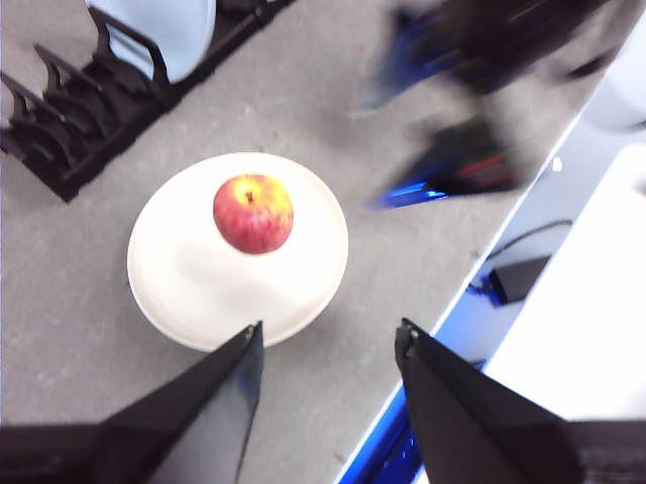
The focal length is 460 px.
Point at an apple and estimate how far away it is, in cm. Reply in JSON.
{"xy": [252, 204], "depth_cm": 36.3}
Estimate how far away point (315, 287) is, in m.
0.42
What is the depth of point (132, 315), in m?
0.42
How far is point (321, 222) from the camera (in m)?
0.44
